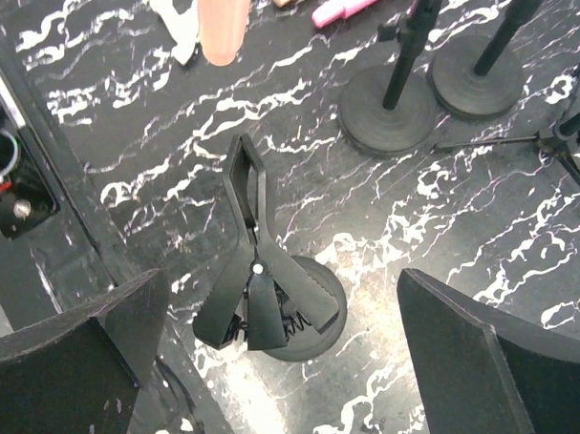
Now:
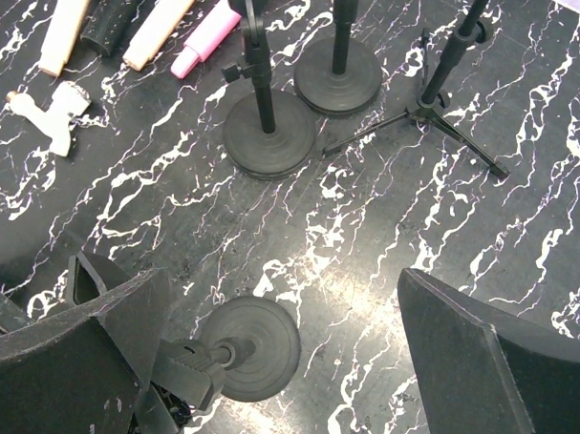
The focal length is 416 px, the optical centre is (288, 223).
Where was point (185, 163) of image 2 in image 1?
[294, 111]
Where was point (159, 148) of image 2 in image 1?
[273, 87]
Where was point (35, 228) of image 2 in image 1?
[133, 122]
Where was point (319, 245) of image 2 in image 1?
[396, 236]
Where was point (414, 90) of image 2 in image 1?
[549, 118]
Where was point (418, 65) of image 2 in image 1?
[564, 94]
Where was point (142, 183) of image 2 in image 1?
[246, 115]
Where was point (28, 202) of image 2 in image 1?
[134, 96]
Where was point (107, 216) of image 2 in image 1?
[202, 134]
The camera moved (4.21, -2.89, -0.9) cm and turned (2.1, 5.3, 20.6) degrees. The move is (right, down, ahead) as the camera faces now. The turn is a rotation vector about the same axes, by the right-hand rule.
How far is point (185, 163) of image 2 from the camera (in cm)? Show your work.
Same point in image 1: (294, 111)
Lens distortion: small
Corrected for the turn = (294, 111) rotated by (-2.1, -5.3, -20.6) degrees = (219, 138)
Parallax in x = 219 − 185 = 34 px
Pixels from centre = 219 − 288 = -69 px
Depth = (focal length × move right − pixels from centre × move ahead) ÷ parallax = (416 × 4.21 − (-69) × (-0.9)) ÷ 34 = (1751.36 − 62.1) ÷ 34 = 1689.26 ÷ 34 = 49.7 cm
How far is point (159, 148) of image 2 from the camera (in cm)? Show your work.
Same point in image 1: (273, 87)
Lens distortion: small
Corrected for the turn = (273, 87) rotated by (-2.1, -5.3, -20.6) degrees = (191, 123)
Parallax in x = 191 − 159 = 32 px
Pixels from centre = 191 − 288 = -97 px
Depth = (focal length × move right − pixels from centre × move ahead) ÷ parallax = (416 × 4.21 − (-97) × (-0.9)) ÷ 32 = (1751.36 − 87.3) ÷ 32 = 1664.06 ÷ 32 = 52.0 cm
